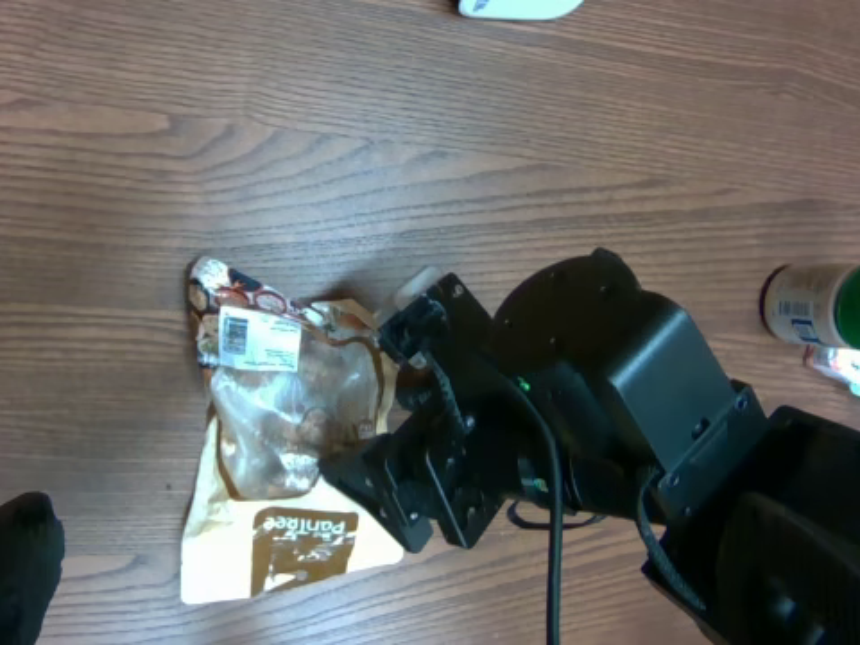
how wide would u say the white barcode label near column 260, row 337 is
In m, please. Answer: 0.050 m
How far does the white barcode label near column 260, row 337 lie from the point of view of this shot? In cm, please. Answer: 36.2 cm
